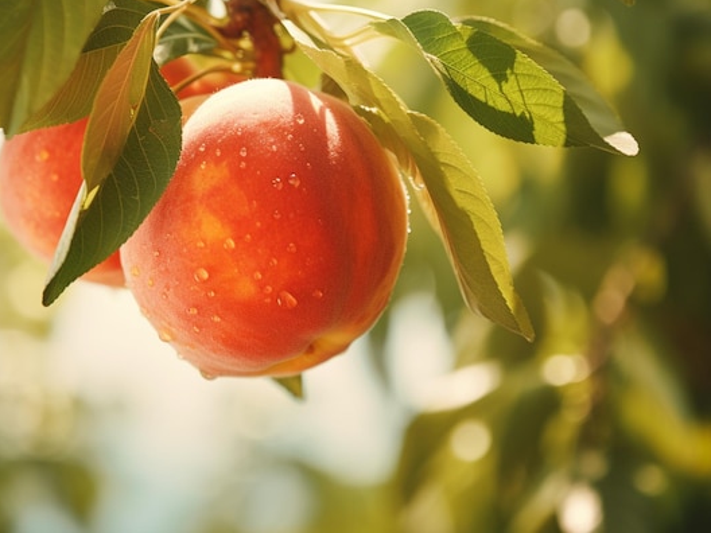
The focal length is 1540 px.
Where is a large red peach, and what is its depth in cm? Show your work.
Position in the image: (269, 233)
Opposite edges: (205, 373), (334, 98)
Span in the image = √((334 - 205)² + (373 - 98)²) = 304 px
True span ≈ 7.6 cm
Distance from the camera = focal length · true span / span in the image = 1540 · 7.6 / 304 = 38.5 cm
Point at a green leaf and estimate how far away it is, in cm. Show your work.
Position in the image: (438, 190)
Opposite edges: (303, 45), (532, 335)
Span in the image = √((532 - 303)² + (335 - 45)²) = 370 px
True span ≈ 9.1 cm
Distance from the camera = focal length · true span / span in the image = 1540 · 9.1 / 370 = 37.9 cm
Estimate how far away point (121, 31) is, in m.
0.377
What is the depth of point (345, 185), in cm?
38.7
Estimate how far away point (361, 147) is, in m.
0.395
